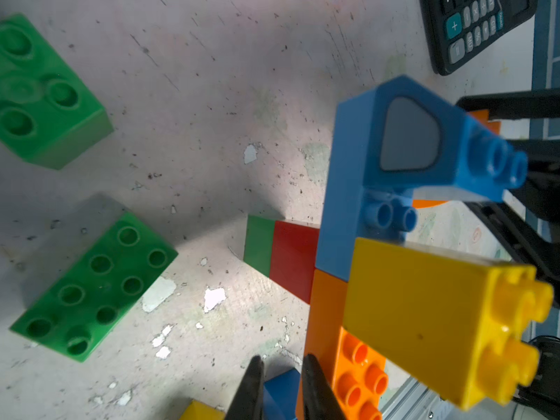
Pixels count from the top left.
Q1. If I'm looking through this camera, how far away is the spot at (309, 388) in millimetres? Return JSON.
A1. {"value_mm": 71}

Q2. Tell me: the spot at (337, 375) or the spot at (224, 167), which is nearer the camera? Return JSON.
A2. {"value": "spot at (337, 375)"}

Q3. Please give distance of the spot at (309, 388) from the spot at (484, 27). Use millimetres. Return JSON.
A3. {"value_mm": 364}

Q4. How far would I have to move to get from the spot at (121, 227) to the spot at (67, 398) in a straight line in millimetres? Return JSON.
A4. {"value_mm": 94}

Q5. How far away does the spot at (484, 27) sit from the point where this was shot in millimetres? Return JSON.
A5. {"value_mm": 259}

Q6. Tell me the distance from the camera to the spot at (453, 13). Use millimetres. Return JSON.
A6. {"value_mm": 239}

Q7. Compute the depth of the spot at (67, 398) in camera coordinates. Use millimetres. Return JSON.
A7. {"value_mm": 120}

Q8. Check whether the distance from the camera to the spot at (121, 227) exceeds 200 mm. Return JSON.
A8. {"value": false}

